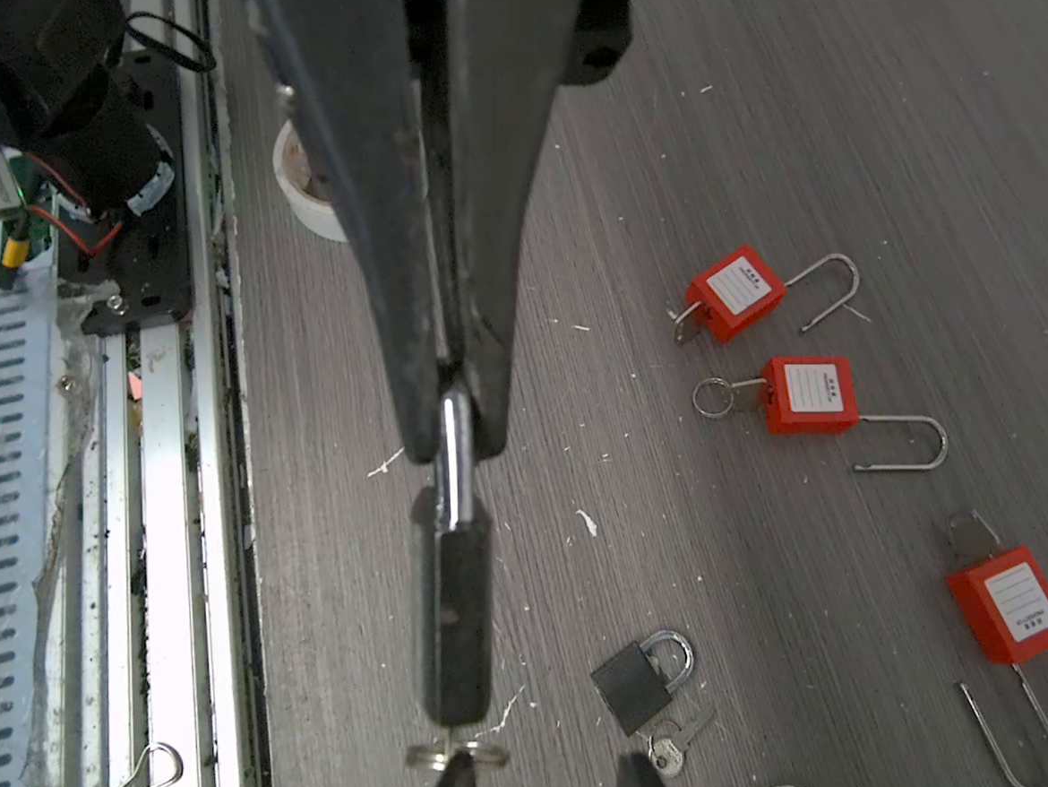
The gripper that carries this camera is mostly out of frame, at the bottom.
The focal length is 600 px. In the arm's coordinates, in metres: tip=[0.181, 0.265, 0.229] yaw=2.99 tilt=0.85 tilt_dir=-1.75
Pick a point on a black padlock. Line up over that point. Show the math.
Black padlock: pixel (462, 620)
Where the gripper would land: (532, 724)
Offset right in the picture ~ -0.012 m
Offset up in the picture ~ 0.021 m
Picture right, in the arm's axes = (cos(yaw), sin(yaw)) = (cos(2.99), sin(2.99)) = (-0.989, 0.151)
Picture up, in the arm's axes = (-sin(yaw), cos(yaw)) = (-0.151, -0.989)
Move = offset right * picture right + offset up * picture up = -0.012 * (-0.989, 0.151) + 0.021 * (-0.151, -0.989) = (0.009, -0.023) m
Goal = tip + move = (0.181, 0.265) + (0.009, -0.023) = (0.190, 0.242) m
Length of the move = sqrt(0.009**2 + (-0.023)**2) = 0.025 m
Already lined up (within 0.02 m)? 0.025 >= 0.02, so no
